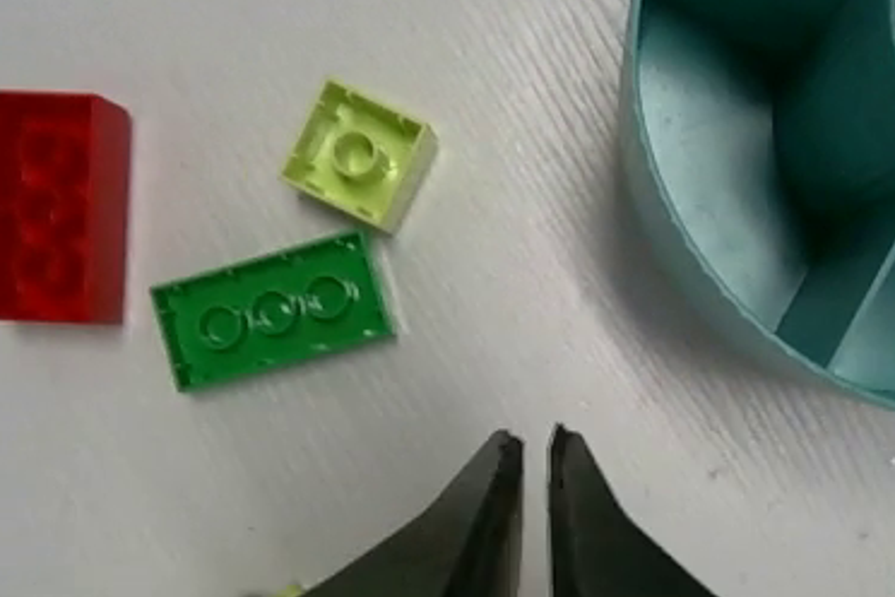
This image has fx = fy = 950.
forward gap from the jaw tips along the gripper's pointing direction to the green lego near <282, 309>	10 cm.
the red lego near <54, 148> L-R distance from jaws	14 cm left.
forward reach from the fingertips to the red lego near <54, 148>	13 cm.
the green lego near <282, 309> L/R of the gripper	Left.
